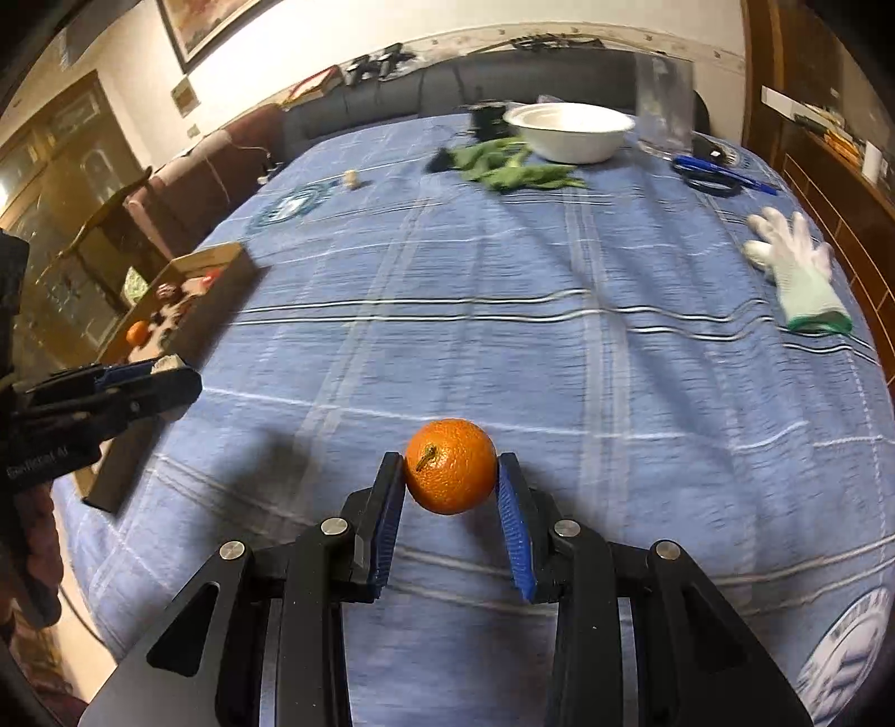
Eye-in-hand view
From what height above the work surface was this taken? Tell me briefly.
The camera is at 150 millimeters.
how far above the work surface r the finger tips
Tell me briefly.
I'd estimate 26 millimeters.
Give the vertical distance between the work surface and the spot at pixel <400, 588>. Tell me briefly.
Its height is 0 millimeters.
